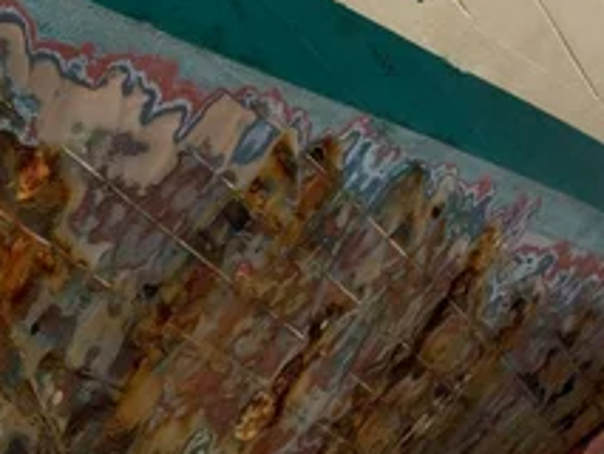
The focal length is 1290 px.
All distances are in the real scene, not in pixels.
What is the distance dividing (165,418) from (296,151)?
0.58 m

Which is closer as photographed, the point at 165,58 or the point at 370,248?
the point at 165,58

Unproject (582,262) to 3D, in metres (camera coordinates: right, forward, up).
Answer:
(0.67, 3.18, -0.09)

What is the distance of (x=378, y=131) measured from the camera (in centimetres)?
244

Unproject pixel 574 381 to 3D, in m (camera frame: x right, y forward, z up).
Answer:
(0.77, 3.75, -0.44)

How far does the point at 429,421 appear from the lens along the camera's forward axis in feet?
10.4

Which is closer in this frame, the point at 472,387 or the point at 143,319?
the point at 143,319

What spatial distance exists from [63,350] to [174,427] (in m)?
0.33

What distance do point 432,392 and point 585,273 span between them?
1.64 feet

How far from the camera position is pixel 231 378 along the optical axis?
8.30 ft

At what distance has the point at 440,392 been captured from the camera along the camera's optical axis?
3.10m

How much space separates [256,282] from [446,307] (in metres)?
0.60

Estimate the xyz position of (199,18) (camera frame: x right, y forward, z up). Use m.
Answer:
(-0.17, 2.10, 0.34)

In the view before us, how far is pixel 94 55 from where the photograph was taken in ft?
6.63

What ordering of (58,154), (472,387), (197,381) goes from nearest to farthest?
(58,154) → (197,381) → (472,387)

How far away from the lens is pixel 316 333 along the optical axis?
103 inches

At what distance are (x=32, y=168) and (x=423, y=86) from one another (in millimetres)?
778

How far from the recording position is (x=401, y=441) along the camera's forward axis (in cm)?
311

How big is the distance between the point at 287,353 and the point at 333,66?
621 mm

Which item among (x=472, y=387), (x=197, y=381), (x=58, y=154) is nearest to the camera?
(x=58, y=154)

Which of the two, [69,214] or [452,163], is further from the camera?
[452,163]

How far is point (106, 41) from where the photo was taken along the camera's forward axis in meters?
2.02

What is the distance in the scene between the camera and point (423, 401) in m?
3.07
